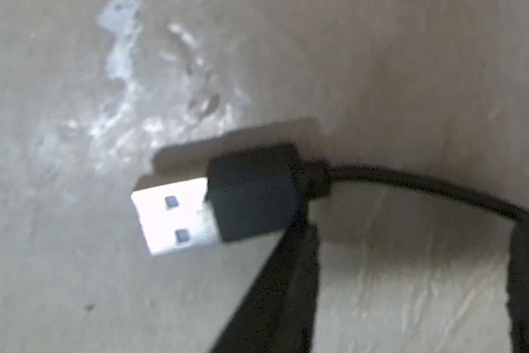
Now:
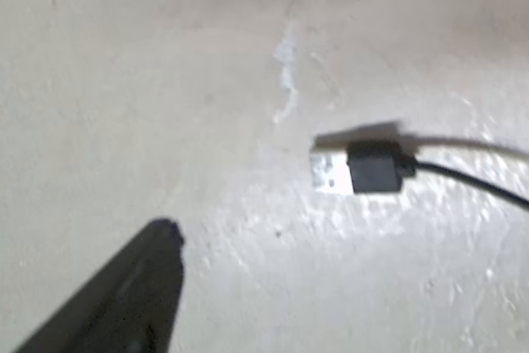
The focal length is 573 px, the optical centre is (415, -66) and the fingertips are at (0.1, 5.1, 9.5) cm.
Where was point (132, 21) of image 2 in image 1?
out of view
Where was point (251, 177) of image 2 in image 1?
[42, 220]
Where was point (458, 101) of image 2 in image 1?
[418, 122]
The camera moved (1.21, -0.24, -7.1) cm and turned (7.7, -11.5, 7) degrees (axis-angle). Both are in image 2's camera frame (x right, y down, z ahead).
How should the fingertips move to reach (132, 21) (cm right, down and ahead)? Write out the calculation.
Same point in image 1: out of view, so can't triangulate
Depth by eye ≈ 17.3 cm
Right of the camera = (x - centre x) * depth / focal length = (132 - 415) * 17.3 / 573 = -8.5 cm
Down from the camera = (y - centre y) * depth / focal length = (21 - (-66)) * 17.3 / 573 = 2.6 cm
Offset = (right, down, depth) - fingertips = (-8.5, 2.6, 17.3) - (0.1, 5.1, 9.5) = (-8.6, -2.5, 7.8) cm
If I closed now, would that point be between the fingertips? no
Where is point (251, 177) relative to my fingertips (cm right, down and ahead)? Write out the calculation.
Same point in image 1: (42, 220)
Lens distortion: small
Corrected for the turn = (42, 220) rotated by (-7.7, 11.5, -7) degrees = (206, 326)
Parallax in y = 326 - 177 = 149 px
Pixels from centre = 326 - (-66) = 392 px
Depth = (focal length * move down - pixels from centre * move ahead) / parallax = (573 * (-0.24) - 392 * (-7.1)) / 149 = (-137.52 - (-2783.2)) / 149 = 2645.68 / 149 = 17.8 cm
Right of the camera ≈ -5.1 cm
Down from the camera ≈ 7.0 cm
Offset = (right, down, depth) - fingertips = (-5.1, 7.0, 17.8) - (0.1, 5.1, 9.5) = (-5.2, 1.9, 8.3) cm
If I closed now, would that point be between the fingertips? no
